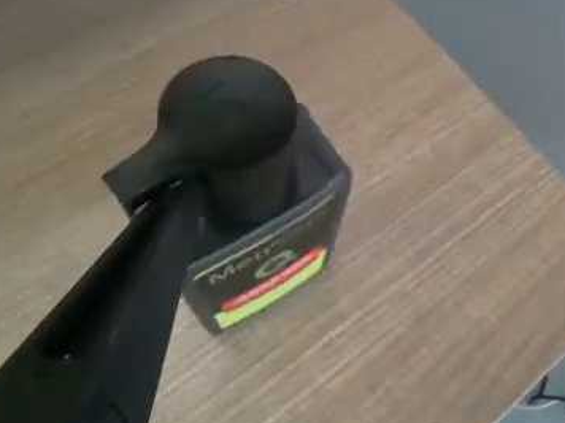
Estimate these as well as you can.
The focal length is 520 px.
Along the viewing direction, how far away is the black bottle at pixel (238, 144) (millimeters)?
It's 114 millimeters away.
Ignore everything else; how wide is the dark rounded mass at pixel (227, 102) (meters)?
Around 0.030 meters across.
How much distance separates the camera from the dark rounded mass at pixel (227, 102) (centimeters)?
Roughly 11.5 centimeters.
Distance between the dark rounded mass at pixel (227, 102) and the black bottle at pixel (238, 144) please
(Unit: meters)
Around 0.010 meters, point to point.
